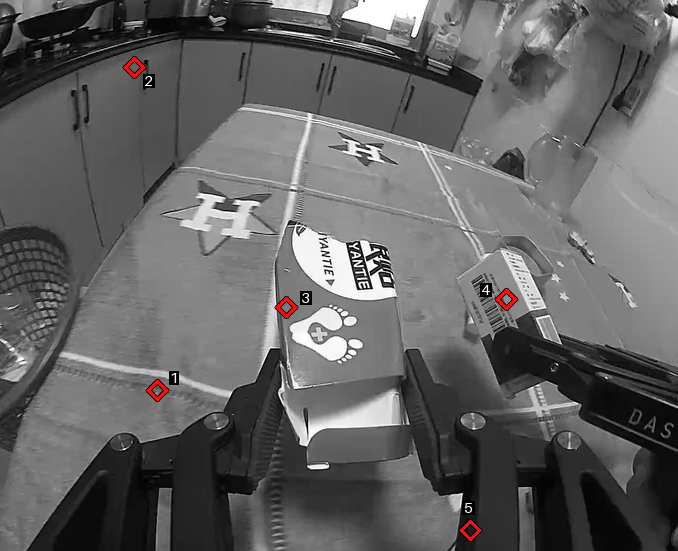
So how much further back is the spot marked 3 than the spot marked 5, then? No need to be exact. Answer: 7 cm
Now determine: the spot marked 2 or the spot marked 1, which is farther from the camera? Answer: the spot marked 2
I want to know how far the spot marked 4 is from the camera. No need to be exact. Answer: 16 cm
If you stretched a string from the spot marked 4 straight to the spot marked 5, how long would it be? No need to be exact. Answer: 14 cm
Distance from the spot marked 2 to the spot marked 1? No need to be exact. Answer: 127 cm
